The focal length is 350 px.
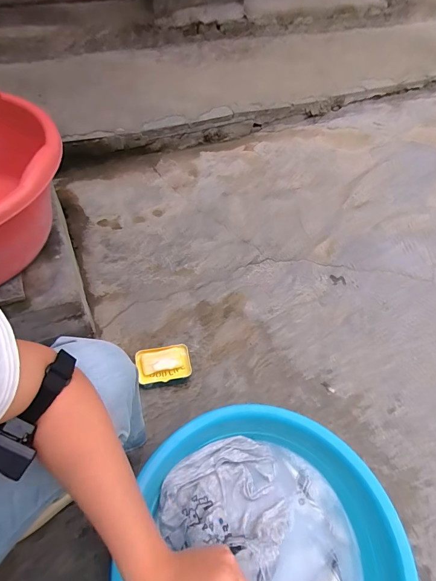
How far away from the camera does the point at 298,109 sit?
1.587 metres

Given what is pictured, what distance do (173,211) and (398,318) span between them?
818 millimetres

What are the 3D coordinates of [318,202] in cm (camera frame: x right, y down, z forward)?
(38.1, -33.7, 133.0)

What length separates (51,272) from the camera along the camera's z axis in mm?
798

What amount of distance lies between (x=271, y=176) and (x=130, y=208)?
56.3 cm

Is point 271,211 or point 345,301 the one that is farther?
point 271,211

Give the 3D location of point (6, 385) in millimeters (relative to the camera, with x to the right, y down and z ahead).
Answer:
(-180, 81, 292)

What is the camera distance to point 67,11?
1.591 meters

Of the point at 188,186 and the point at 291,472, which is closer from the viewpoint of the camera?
the point at 291,472

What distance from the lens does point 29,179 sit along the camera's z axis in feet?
2.022

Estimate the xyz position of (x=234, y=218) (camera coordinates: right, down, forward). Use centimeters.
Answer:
(5.6, -25.9, 124.2)

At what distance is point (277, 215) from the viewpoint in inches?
50.51

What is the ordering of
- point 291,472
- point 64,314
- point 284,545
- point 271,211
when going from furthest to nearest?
1. point 271,211
2. point 64,314
3. point 291,472
4. point 284,545

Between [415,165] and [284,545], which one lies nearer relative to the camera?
[284,545]

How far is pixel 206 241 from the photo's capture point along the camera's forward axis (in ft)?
3.841

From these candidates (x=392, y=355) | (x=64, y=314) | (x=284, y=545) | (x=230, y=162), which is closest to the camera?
(x=284, y=545)

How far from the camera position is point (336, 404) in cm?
86.3

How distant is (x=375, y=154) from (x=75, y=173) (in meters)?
1.264

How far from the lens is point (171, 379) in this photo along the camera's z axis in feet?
2.780

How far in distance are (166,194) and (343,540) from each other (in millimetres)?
1130

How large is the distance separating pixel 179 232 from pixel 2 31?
3.703ft

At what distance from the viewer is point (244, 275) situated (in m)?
1.095

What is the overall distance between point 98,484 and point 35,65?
1647 millimetres
